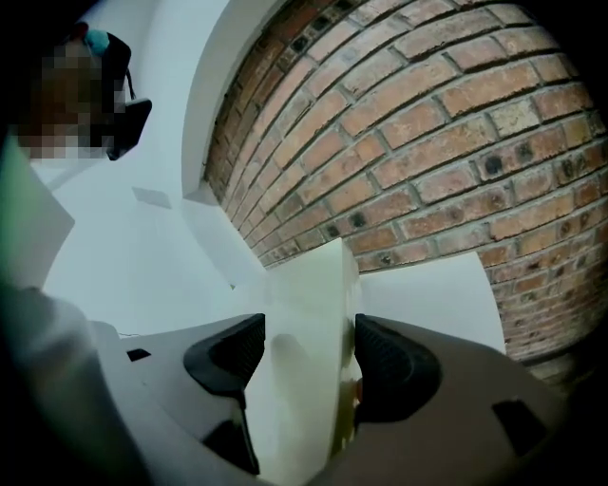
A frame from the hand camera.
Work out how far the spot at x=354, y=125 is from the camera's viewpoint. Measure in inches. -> Its depth is about 9.0 inches.
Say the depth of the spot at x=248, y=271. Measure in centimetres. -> Somewhere near 75.1 centimetres.
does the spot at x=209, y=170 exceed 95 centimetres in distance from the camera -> No
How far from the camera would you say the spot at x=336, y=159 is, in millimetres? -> The depth is 288 millimetres.
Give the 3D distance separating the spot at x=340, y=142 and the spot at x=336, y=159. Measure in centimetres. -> approx 3.8 centimetres
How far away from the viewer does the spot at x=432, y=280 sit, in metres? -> Its depth is about 0.235 metres.
